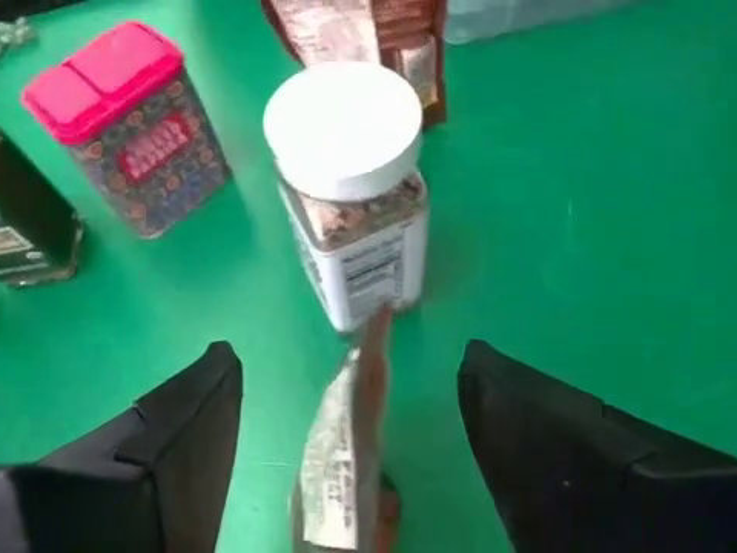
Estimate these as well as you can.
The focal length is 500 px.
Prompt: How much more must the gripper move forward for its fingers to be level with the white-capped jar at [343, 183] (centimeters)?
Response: 4.8 cm

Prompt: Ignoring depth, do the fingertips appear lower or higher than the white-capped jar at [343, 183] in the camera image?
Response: Lower

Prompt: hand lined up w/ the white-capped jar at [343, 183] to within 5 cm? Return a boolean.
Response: True

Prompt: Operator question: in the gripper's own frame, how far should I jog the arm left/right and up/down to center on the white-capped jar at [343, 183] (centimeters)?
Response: Right: 0.2 cm, up: 3.2 cm

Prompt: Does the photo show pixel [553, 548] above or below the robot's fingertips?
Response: Below

